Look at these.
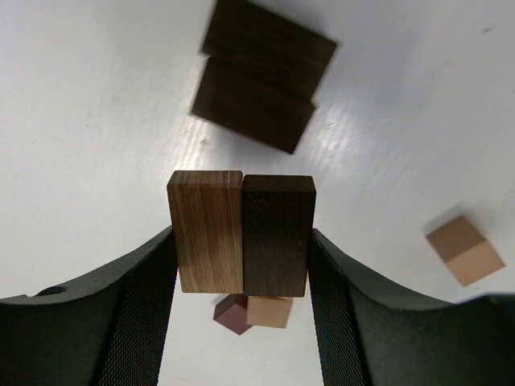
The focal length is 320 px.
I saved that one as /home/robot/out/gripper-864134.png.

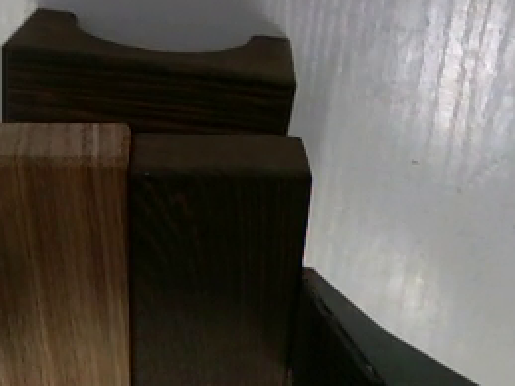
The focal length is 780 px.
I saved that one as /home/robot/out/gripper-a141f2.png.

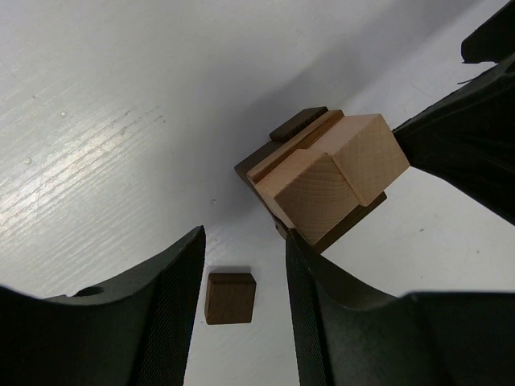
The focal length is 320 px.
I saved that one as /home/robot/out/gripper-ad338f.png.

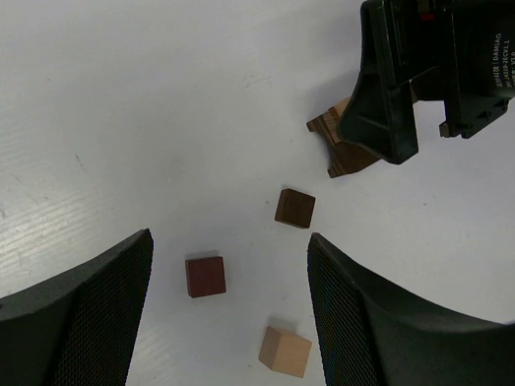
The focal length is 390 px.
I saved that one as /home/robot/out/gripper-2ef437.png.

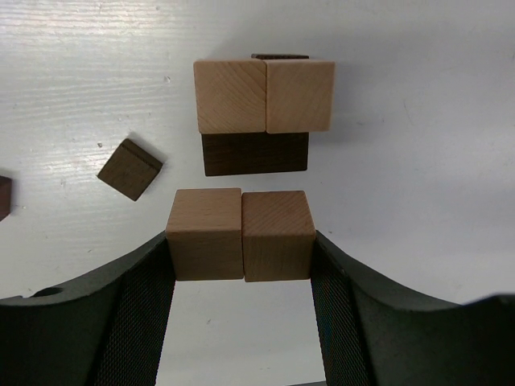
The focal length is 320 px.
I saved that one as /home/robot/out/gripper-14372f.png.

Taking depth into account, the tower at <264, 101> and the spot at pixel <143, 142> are 110 millimeters apart.
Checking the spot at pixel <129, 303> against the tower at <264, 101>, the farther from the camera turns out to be the tower at <264, 101>.
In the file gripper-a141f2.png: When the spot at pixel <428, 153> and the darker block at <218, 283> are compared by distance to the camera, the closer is the darker block at <218, 283>.
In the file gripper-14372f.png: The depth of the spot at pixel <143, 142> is 211 millimeters.
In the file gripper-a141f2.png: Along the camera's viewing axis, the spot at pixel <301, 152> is 133 millimeters out.
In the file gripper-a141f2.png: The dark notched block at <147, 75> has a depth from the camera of 151 millimeters.
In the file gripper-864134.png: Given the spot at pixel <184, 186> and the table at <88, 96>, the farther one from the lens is the table at <88, 96>.
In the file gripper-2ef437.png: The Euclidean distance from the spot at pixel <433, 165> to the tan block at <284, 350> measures 263 millimeters.
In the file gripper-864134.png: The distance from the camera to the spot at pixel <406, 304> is 61 millimeters.
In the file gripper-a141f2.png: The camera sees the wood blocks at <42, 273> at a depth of 131 millimeters.
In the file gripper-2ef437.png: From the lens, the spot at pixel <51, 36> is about 298 millimeters away.
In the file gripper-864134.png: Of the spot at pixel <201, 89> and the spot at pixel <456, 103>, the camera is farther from the spot at pixel <456, 103>.
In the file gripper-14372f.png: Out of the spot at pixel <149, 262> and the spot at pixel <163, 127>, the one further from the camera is the spot at pixel <163, 127>.
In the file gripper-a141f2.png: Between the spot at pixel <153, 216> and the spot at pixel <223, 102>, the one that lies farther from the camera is the spot at pixel <223, 102>.
